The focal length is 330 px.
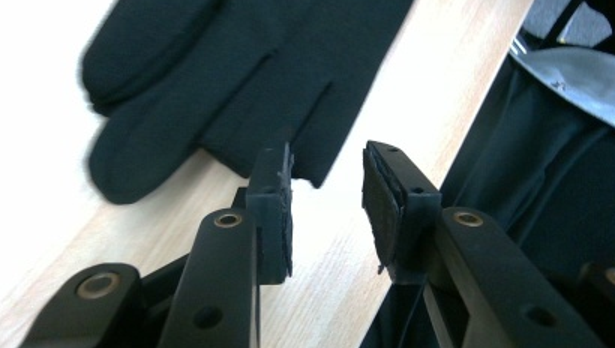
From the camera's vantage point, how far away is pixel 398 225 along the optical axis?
3.14 inches

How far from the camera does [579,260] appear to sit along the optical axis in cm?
19.8

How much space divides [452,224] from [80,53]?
0.146m

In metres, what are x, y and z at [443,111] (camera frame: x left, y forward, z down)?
(-0.079, 0.189, -0.036)

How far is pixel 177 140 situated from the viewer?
0.421ft

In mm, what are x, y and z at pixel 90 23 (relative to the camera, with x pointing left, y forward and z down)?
(86, 128, -60)

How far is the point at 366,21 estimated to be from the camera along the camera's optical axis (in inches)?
6.66

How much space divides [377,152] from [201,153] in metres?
0.078

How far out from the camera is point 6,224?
0.117 m

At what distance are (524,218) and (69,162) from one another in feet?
0.831

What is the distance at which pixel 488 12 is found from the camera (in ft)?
0.671

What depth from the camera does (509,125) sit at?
0.237 m

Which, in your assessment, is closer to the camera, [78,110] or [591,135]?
[78,110]

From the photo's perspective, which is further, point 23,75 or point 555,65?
point 555,65

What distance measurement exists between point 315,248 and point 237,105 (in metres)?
0.076

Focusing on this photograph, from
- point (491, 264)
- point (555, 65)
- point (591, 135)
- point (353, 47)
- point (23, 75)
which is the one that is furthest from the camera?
point (555, 65)

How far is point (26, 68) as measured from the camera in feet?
0.395

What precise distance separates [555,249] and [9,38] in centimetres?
29.7

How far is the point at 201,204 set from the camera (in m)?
0.140

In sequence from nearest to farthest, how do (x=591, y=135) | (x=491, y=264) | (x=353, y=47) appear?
(x=491, y=264) < (x=353, y=47) < (x=591, y=135)

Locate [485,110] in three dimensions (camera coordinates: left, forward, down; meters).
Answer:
(-0.127, 0.233, -0.046)

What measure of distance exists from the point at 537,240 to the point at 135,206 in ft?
0.774

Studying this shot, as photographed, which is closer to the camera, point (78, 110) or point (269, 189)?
point (269, 189)
